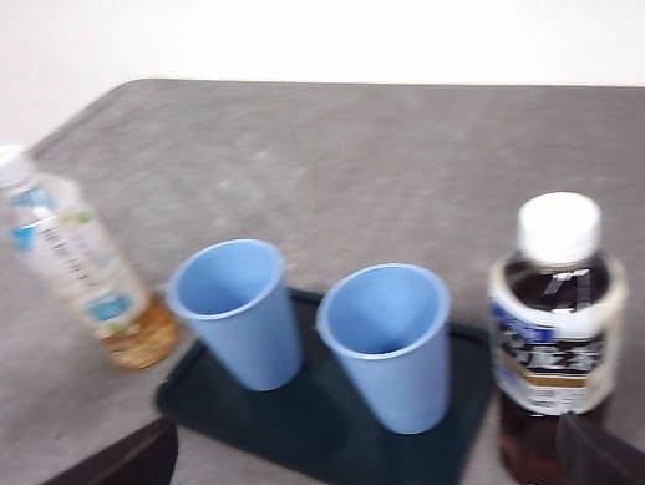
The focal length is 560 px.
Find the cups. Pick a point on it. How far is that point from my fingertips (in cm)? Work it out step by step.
Where the fingertips would meet: pixel (371, 432), depth ≈ 12.3 cm
Cups: pixel (235, 313), depth ≈ 38.2 cm
Ahead = object depth - fingertip depth = 38.2 - 12.3 = 25.9 cm
Right of the fingertips ≈ -9.0 cm
Down from the fingertips ≈ -1.9 cm
Total distance = √(ahead² + right² + down²) = √(25.9² + (-9.0)² + (-1.9)²) = 27.5 cm
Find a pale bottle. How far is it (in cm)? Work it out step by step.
Pixel: (77, 267)
Edge pixels: (42, 280), (108, 232)
Span in pixels = √((108 - 42)² + (280 - 232)²) = 82 px
Real span ≈ 6.0 cm
Distance from the camera = focal length × real span / span in pixels = 560 × 6.0 / 82 = 41.0 cm
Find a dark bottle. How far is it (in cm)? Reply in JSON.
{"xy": [557, 343], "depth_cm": 25.9}
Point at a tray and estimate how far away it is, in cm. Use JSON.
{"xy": [334, 436], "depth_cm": 42.3}
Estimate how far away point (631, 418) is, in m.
0.395
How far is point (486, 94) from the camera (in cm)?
74.4
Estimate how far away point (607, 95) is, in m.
0.688
